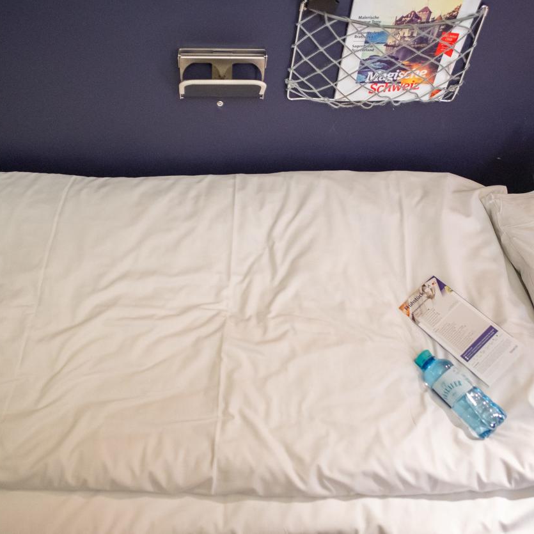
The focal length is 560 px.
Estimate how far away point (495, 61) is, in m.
1.094
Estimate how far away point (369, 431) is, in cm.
83.8
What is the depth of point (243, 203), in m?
1.101
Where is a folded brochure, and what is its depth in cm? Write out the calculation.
Position in the image: (461, 329)
Endpoints: (414, 292), (507, 367)
Apparent span = sqrt((507 - 414)**2 + (367 - 292)**2) = 119 px
True span ~ 20.3 cm
Depth = focal length * true span / apparent span = 560 * 20.3 / 119 = 95.5 cm
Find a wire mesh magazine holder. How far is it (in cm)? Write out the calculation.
Position in the image: (379, 59)
Endpoints: (290, 65), (471, 52)
Apparent span = sqrt((471 - 290)**2 + (65 - 52)**2) = 181 px
True span ~ 35.0 cm
Depth = focal length * true span / apparent span = 560 * 35.0 / 181 = 108.3 cm
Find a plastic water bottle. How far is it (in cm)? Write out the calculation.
Position in the image: (460, 394)
Endpoints: (418, 354), (495, 428)
Apparent span = sqrt((495 - 418)**2 + (428 - 354)**2) = 107 px
True span ~ 16.7 cm
Depth = focal length * true span / apparent span = 560 * 16.7 / 107 = 87.4 cm
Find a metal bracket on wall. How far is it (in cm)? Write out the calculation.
Position in the image: (221, 72)
Endpoints: (180, 71), (264, 73)
Apparent span = sqrt((264 - 180)**2 + (73 - 71)**2) = 84 px
True span ~ 16.2 cm
Depth = focal length * true span / apparent span = 560 * 16.2 / 84 = 108.0 cm
